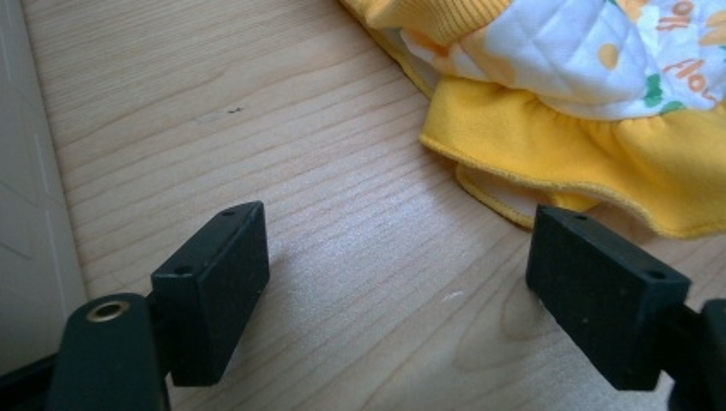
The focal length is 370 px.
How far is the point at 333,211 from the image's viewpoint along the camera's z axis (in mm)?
114

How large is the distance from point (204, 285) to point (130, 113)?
0.102m

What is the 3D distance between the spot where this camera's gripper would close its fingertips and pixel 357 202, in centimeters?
1.4

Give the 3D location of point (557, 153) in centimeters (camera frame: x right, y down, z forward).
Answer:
(5.8, -1.6, 11.0)

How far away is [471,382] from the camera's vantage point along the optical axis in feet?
0.303

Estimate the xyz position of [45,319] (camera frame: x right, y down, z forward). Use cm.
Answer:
(-6.7, 2.4, 7.8)

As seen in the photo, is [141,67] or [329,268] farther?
[141,67]

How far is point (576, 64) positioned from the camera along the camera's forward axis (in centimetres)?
9.6

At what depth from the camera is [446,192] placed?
0.117 m

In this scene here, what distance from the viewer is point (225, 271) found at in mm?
68

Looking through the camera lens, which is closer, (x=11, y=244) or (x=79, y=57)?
(x=11, y=244)

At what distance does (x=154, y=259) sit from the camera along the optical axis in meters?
0.106

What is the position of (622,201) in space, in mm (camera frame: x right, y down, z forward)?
(67, -1, 95)

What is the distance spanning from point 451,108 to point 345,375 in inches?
3.18

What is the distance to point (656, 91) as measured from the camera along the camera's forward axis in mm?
102

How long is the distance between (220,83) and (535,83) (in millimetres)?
108

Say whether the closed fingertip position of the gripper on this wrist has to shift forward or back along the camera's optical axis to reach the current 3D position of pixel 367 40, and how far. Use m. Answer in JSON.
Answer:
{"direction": "forward", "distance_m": 0.038}

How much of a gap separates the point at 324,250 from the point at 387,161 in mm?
37

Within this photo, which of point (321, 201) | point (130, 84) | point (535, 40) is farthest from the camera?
point (130, 84)

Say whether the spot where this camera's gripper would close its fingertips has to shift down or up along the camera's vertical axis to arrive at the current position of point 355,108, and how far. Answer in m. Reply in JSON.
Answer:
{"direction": "up", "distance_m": 0.042}

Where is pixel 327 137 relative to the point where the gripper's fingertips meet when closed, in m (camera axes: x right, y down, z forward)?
(-0.022, -0.031, 0.014)

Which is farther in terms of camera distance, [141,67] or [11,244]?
[141,67]

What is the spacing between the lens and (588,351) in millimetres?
73

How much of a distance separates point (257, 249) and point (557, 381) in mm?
81

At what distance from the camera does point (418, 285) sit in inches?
4.08

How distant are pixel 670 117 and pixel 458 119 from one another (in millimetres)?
55

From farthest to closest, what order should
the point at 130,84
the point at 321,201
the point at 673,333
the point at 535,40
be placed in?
the point at 130,84 > the point at 321,201 > the point at 535,40 > the point at 673,333
